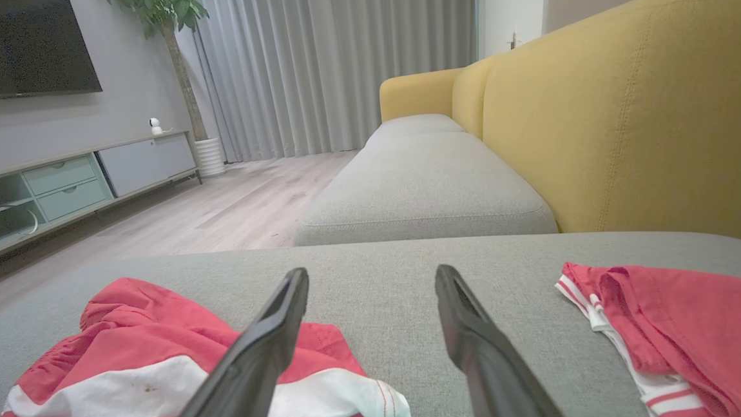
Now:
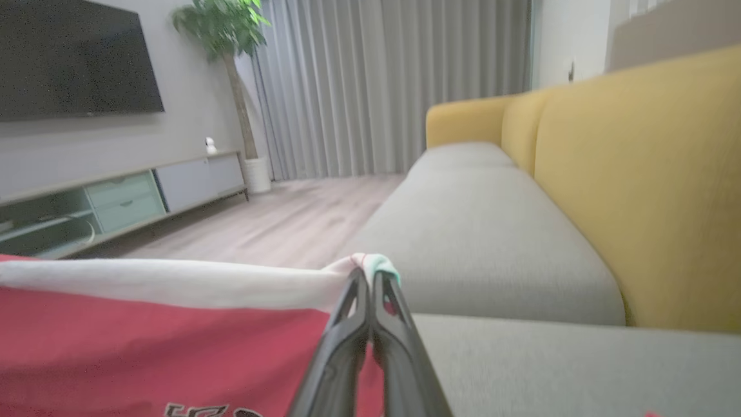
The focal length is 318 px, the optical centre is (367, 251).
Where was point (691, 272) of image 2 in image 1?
[607, 189]
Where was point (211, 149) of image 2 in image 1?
[157, 130]
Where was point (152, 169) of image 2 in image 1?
[94, 152]
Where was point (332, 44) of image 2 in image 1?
[278, 16]
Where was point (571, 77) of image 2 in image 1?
[512, 46]
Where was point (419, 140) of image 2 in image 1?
[374, 118]
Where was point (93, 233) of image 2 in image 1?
[36, 223]
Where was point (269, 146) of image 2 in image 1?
[219, 127]
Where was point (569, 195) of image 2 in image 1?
[512, 148]
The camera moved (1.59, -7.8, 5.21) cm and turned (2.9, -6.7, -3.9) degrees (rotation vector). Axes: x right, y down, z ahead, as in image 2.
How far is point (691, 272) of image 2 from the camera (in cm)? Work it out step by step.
Same point in image 1: (607, 189)
Lens distortion: too large to triangulate
Depth ≈ 42.6 cm
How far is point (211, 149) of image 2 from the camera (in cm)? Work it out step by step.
Same point in image 1: (157, 130)
Lens distortion: small
Corrected for the turn = (157, 130) rotated by (-2.9, 6.7, 3.9) degrees = (217, 144)
Shift in x = 217 - 211 = 6 px, too small to triangulate
Depth ≈ 285.4 cm
